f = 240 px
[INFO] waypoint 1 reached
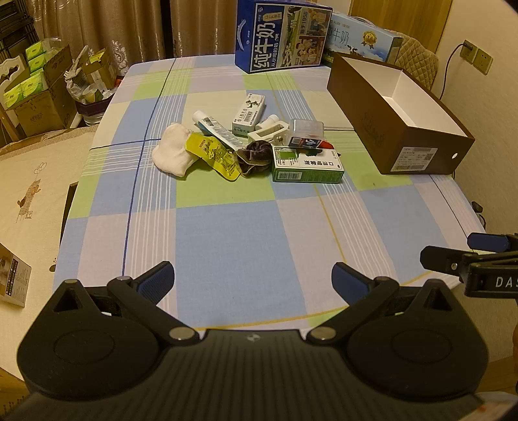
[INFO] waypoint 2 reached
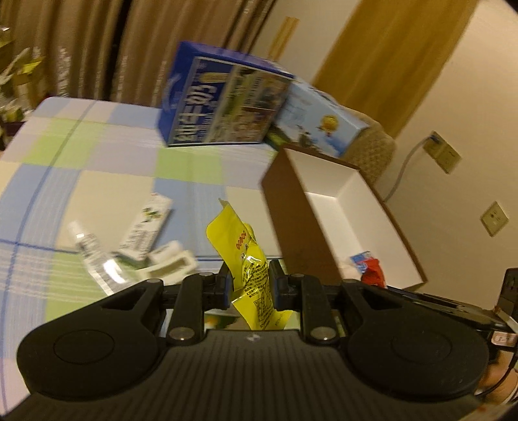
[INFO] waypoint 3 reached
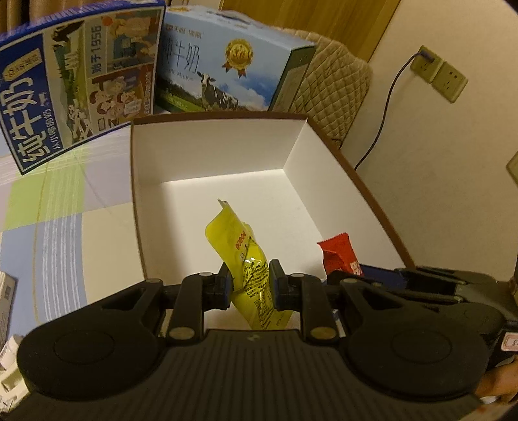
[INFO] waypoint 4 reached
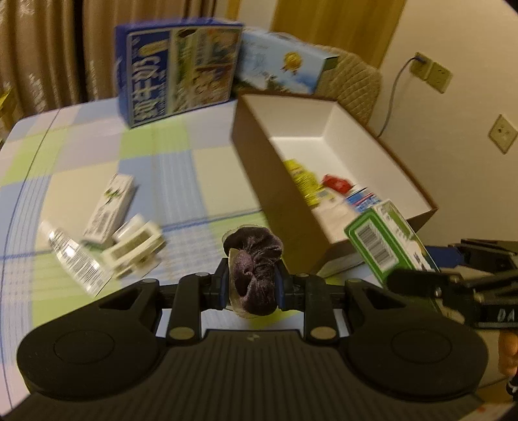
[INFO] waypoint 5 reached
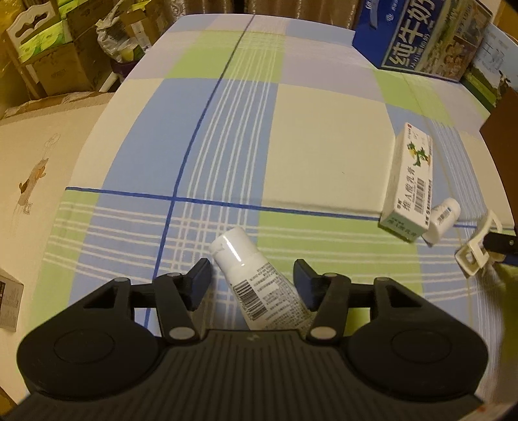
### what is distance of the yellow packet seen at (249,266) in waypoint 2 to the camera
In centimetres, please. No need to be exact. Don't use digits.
Fourteen centimetres.

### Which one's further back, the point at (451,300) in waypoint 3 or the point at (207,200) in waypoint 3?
The point at (207,200) in waypoint 3.

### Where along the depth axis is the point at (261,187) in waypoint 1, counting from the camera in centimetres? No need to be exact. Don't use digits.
Thirty-seven centimetres.

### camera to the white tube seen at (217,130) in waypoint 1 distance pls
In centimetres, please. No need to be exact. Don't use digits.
Forty-three centimetres.

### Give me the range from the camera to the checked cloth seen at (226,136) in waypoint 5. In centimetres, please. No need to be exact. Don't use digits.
Twenty-two centimetres.

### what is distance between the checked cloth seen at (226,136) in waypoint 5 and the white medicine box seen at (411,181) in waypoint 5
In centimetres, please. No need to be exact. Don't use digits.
Eighteen centimetres.

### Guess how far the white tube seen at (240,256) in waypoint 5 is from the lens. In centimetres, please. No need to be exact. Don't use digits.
Fourteen centimetres.

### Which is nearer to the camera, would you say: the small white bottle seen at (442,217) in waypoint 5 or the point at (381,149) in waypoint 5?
The small white bottle seen at (442,217) in waypoint 5.

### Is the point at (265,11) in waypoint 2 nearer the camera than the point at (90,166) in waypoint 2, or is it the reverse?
The point at (90,166) in waypoint 2.

